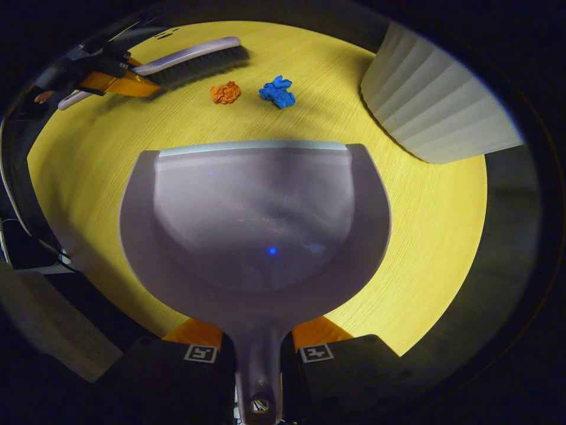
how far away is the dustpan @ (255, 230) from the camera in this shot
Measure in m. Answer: I'd estimate 0.153 m.
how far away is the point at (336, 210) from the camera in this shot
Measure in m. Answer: I'd estimate 0.158 m.
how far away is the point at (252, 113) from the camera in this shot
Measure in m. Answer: I'd estimate 0.197 m.
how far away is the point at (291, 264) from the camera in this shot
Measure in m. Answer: I'd estimate 0.147 m.
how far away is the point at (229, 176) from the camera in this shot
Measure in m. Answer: I'd estimate 0.154 m.
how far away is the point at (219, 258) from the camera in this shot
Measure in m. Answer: I'd estimate 0.142 m.
